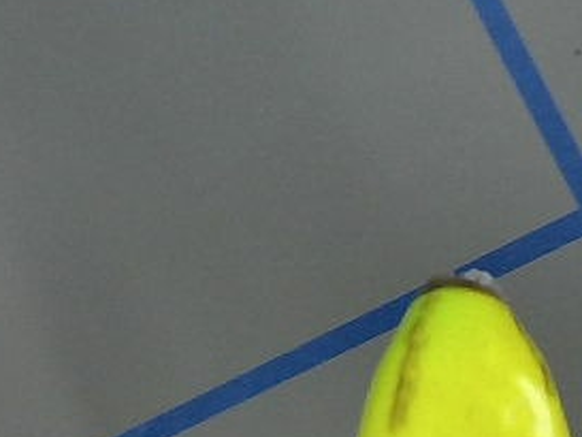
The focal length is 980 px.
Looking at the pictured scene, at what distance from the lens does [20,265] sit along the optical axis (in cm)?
40.9

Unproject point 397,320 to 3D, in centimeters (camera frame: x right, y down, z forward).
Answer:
(4.1, 3.9, 37.6)

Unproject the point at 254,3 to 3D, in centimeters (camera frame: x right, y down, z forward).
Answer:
(-1.4, -8.2, 37.3)

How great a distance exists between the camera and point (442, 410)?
0.500 feet

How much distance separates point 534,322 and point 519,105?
0.268ft

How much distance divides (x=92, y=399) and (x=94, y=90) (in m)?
0.124

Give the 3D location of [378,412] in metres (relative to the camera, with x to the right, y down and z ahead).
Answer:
(0.014, 0.031, 0.160)

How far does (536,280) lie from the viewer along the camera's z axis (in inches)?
14.27

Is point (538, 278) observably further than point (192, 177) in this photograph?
No

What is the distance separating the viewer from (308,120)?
1.228 ft

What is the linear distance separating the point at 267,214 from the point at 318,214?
0.020m

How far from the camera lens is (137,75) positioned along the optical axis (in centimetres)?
38.8

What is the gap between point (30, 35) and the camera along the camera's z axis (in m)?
0.395

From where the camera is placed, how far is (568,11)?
0.347 metres

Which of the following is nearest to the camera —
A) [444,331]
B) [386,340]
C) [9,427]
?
[444,331]

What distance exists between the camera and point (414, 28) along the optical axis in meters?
0.361

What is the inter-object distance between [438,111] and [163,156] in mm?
109

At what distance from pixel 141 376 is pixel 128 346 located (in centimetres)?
1.3

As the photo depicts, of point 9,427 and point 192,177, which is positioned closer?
point 192,177

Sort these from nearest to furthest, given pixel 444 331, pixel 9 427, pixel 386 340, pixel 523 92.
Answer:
pixel 444 331 → pixel 523 92 → pixel 386 340 → pixel 9 427

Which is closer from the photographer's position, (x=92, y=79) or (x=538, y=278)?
(x=538, y=278)

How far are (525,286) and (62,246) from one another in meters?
0.183

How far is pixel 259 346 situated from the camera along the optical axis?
1.281 ft
